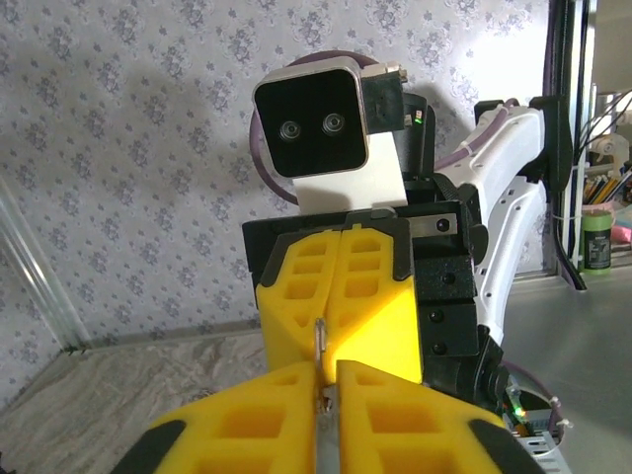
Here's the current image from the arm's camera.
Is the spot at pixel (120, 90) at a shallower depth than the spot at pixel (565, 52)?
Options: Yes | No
No
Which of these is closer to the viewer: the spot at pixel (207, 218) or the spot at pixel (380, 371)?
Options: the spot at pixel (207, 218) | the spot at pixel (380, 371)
the spot at pixel (380, 371)
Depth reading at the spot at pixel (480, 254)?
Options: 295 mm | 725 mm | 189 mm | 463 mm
295 mm
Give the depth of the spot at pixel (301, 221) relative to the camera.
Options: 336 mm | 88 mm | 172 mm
172 mm
